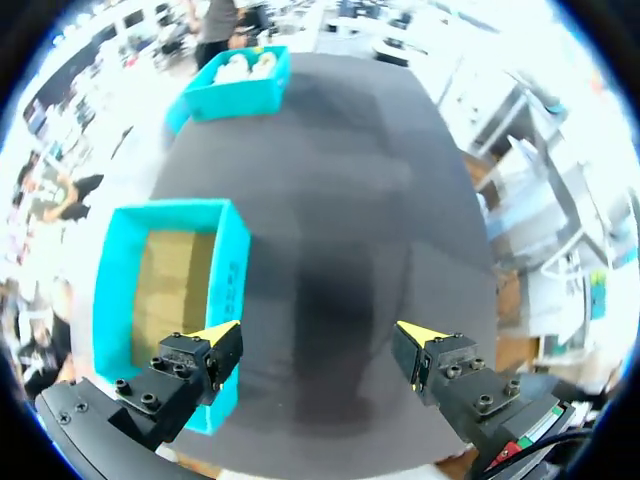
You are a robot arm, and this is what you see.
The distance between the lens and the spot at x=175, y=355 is 2.4in.
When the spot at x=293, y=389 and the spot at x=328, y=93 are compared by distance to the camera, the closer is the spot at x=293, y=389.
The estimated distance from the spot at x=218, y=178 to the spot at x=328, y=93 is 19.7in.
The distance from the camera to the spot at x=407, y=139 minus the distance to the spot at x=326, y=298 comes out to 6.5in.
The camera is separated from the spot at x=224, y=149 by 20.0in.
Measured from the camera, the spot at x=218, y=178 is 18.7in away.
